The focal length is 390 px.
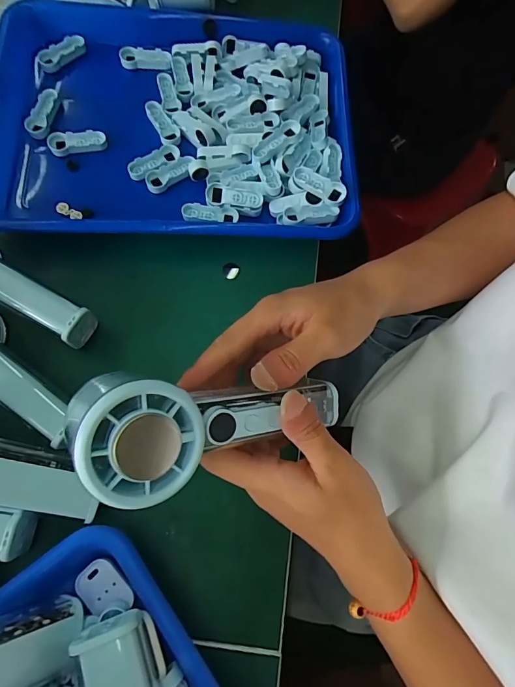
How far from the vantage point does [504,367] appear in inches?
10.64

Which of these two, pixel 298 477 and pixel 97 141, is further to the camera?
pixel 97 141

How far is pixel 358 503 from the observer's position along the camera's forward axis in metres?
0.218

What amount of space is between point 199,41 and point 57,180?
20.1 centimetres

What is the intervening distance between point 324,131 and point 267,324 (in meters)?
0.238

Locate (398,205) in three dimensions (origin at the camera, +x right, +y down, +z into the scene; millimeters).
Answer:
(276, -269, 765)

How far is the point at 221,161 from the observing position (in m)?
0.359

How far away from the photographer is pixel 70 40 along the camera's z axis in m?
0.376

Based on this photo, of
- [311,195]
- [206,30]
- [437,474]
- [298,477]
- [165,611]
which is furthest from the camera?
[206,30]

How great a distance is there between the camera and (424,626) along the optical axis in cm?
23.1

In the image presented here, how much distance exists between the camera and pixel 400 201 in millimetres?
764

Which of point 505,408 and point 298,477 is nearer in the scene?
point 298,477

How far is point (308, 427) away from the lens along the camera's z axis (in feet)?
0.705

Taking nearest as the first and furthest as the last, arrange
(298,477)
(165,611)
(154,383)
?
(154,383), (298,477), (165,611)

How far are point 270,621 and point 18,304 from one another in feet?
0.960

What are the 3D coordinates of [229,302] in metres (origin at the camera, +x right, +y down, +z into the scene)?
(-0.026, -0.037, 0.355)

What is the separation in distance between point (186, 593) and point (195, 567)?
0.055 feet

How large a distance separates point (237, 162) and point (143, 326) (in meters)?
0.173

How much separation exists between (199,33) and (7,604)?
0.501 metres

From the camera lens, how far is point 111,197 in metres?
0.352

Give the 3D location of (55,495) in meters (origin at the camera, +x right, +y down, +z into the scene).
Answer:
(-0.133, 0.100, 0.259)

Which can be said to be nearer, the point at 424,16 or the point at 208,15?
the point at 208,15

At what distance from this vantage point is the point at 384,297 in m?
0.247
